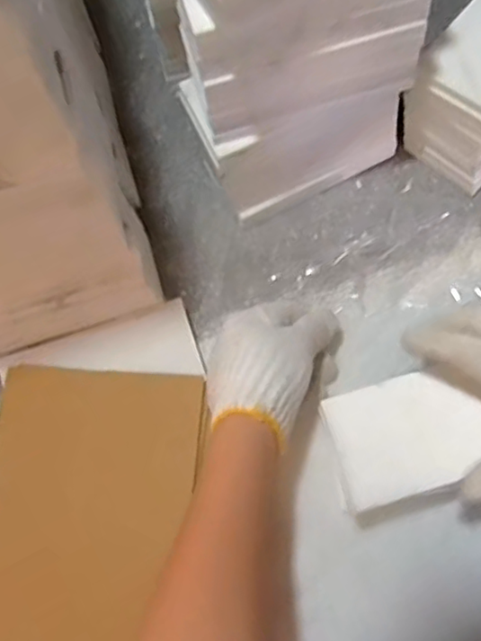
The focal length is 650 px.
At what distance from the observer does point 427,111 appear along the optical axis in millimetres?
507

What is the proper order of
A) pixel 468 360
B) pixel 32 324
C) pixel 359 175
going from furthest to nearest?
pixel 359 175 > pixel 32 324 > pixel 468 360

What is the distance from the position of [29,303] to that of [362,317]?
24.8 cm

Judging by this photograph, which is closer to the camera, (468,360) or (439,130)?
(468,360)

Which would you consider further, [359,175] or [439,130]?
[359,175]

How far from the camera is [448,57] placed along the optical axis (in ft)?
1.562

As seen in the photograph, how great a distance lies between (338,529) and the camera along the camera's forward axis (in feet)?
1.491

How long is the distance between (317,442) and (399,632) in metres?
0.138

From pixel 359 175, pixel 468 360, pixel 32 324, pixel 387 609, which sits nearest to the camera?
pixel 468 360

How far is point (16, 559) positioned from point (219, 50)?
36.4cm

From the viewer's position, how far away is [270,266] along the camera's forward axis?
1.767 ft

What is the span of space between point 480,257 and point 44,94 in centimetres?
36.0

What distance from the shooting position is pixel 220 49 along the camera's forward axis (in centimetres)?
39.7

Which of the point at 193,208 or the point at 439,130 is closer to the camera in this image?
the point at 439,130

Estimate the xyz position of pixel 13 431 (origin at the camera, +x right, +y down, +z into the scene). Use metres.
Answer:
(-0.160, 0.079, 0.473)

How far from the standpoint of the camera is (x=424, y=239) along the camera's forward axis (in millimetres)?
532

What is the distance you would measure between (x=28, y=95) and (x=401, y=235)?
1.084 ft

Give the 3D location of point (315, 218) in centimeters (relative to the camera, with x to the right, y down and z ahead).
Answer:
(6.5, -8.8, 55.7)

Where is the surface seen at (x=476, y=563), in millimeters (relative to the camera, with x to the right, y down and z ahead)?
(164, 169, 439)

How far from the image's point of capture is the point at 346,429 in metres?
0.414

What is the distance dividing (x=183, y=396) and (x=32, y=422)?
108mm

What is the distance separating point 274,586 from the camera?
1.451 feet

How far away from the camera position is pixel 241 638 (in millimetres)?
309
